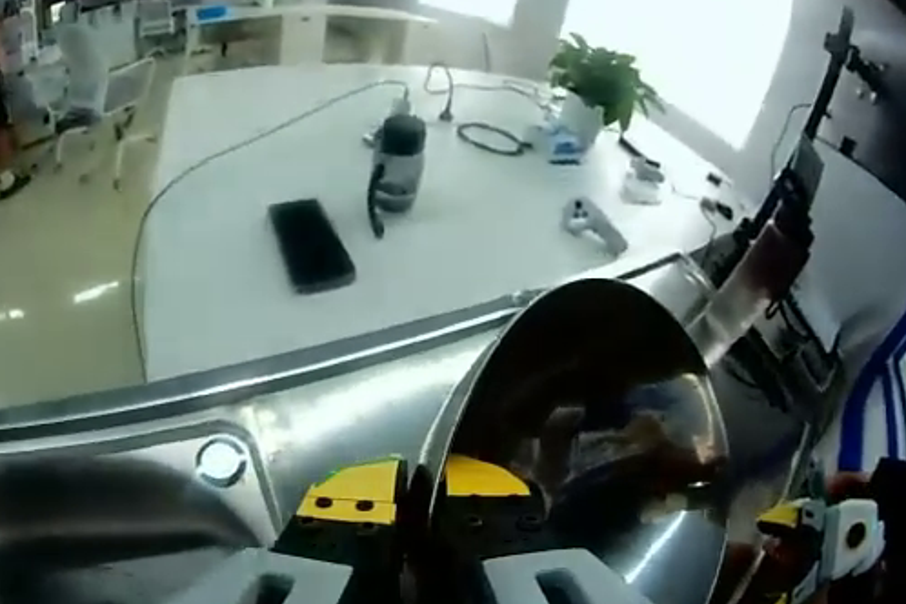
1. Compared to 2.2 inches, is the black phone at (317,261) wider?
Yes.
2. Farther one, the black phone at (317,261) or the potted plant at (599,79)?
The potted plant, it's more distant.
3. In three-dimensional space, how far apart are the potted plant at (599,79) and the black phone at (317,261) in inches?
About 40.5 inches.
